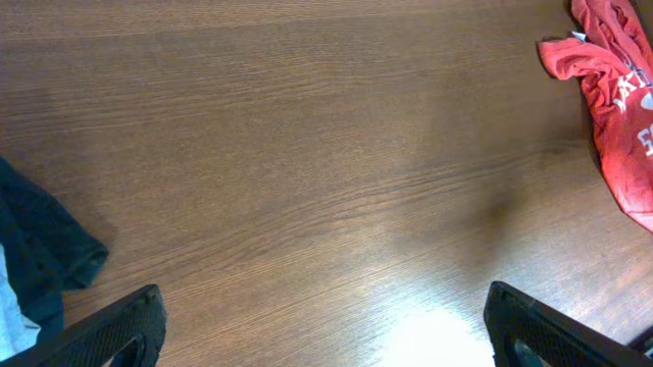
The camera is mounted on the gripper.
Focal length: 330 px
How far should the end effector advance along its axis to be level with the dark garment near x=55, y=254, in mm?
150 mm.
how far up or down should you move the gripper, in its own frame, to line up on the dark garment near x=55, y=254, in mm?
102 mm down.
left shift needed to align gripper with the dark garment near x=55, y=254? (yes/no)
Yes.
